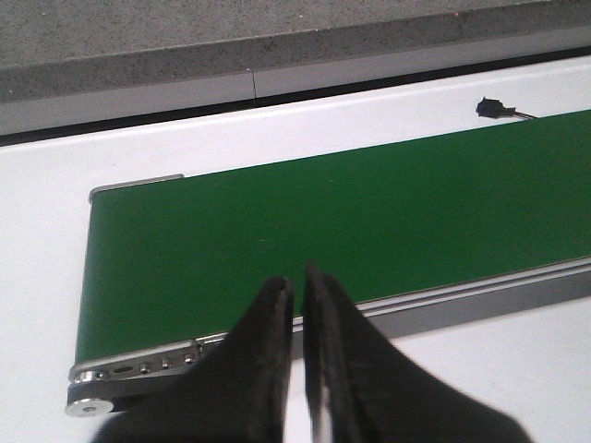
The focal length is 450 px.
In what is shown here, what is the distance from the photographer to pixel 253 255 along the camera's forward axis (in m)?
0.342

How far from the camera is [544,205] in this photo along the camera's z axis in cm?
36.5

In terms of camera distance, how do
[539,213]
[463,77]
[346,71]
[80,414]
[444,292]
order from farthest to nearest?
[463,77] → [346,71] → [539,213] → [444,292] → [80,414]

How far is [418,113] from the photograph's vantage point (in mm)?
550

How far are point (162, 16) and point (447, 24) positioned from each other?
12.87 inches

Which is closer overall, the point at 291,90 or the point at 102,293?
the point at 102,293

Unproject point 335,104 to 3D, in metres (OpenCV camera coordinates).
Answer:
(0.049, -0.120, 0.565)

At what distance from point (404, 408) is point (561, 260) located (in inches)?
12.90

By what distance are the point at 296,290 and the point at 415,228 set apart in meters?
0.106

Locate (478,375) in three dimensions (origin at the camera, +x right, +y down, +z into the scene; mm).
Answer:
(139, 133, 348)

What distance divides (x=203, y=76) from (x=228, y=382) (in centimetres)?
48.7

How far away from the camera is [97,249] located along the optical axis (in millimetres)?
349

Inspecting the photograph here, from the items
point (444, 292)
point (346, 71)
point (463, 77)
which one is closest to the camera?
point (444, 292)

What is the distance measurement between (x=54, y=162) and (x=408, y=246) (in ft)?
1.300

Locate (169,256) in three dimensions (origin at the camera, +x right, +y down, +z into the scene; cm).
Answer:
(-9.6, 4.2, 34.3)

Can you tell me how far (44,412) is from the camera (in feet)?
1.107

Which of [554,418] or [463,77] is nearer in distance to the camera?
[554,418]

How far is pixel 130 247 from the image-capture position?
34.9 centimetres

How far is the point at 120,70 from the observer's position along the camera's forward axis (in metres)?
0.486

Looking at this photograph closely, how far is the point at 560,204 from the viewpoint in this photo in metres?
0.365

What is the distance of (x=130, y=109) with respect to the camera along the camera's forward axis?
0.532 meters

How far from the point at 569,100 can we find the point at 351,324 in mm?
592

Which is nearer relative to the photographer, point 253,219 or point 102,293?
point 102,293
